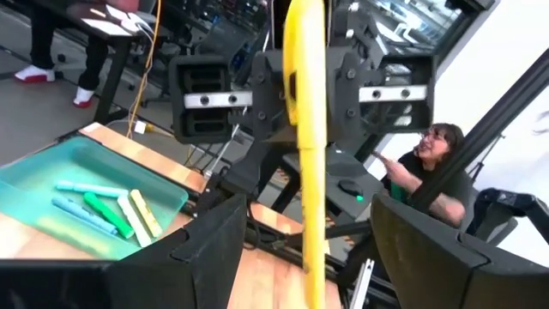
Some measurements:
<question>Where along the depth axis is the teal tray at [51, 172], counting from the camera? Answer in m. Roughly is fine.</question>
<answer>0.53 meters</answer>
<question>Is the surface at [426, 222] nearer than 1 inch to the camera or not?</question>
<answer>No</answer>
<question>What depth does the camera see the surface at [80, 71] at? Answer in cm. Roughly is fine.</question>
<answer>238 centimeters</answer>
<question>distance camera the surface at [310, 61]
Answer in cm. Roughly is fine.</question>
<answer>11 centimeters</answer>
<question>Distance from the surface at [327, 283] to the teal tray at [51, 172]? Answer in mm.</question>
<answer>652 millimeters</answer>
